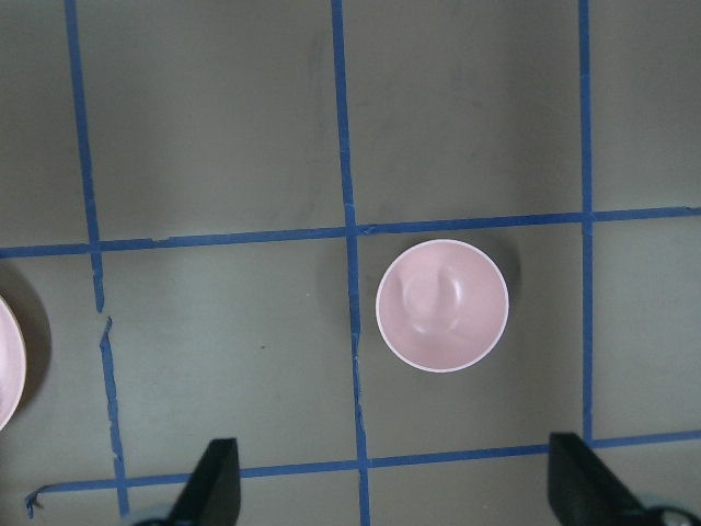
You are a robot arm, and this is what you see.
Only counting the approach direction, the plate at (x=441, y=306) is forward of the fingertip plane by 35cm.
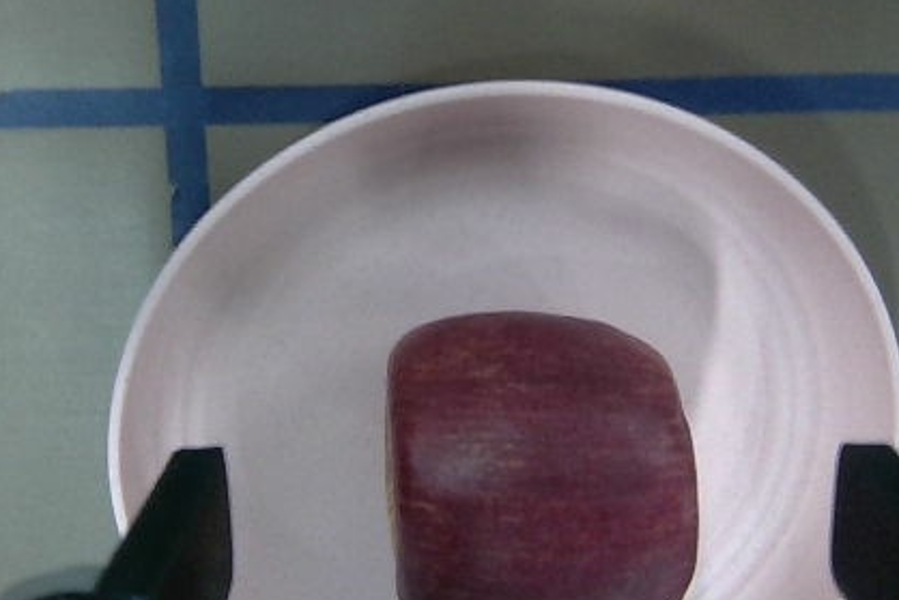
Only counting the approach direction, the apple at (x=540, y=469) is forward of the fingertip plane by 3cm.
